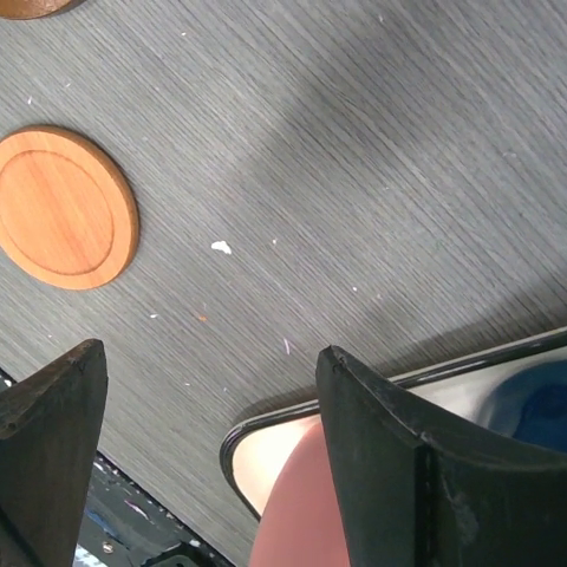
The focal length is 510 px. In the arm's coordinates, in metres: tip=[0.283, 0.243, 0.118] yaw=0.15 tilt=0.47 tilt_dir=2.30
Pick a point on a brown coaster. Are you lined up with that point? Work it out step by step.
Brown coaster: pixel (54, 188)
Spot straight below the gripper: (274, 223)
Offset right in the picture ≈ -0.113 m
Offset up in the picture ≈ 0.010 m
Picture right, in the arm's axes = (cos(yaw), sin(yaw)) = (cos(0.15), sin(0.15)) = (0.989, 0.149)
Picture up, in the arm's axes = (-sin(yaw), cos(yaw)) = (-0.149, 0.989)
Move = offset right * picture right + offset up * picture up = -0.113 * (0.989, 0.149) + 0.010 * (-0.149, 0.989) = (-0.113, -0.007) m
Target = tip + move = (0.283, 0.243) + (-0.113, -0.007) = (0.170, 0.236) m
Distance to move = sqrt((-0.113)^2 + (-0.007)^2) = 0.113 m
Lined up (within 0.02 m)? 0.113 >= 0.02, so no
